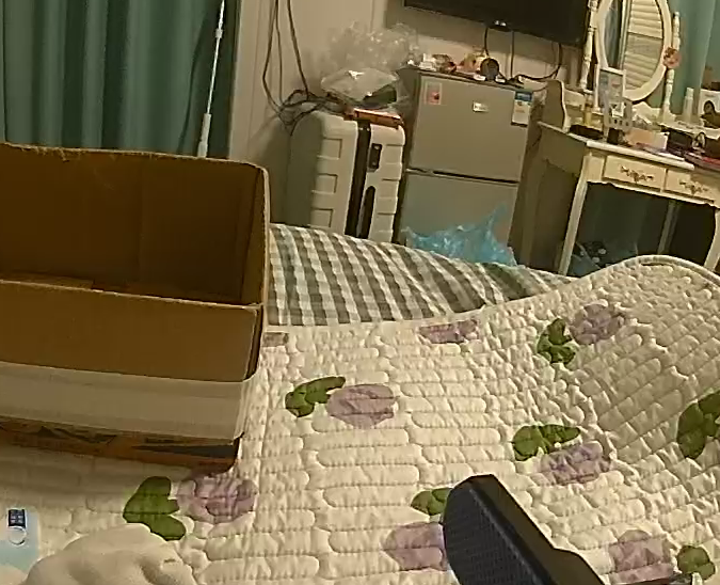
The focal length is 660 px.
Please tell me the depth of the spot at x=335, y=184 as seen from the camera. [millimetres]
1853 mm

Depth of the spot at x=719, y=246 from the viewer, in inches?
85.5 in

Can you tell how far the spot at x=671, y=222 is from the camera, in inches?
94.7 in

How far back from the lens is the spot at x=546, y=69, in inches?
87.6 in

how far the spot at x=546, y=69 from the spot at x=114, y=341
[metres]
2.251 m

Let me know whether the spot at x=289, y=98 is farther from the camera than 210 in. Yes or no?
no

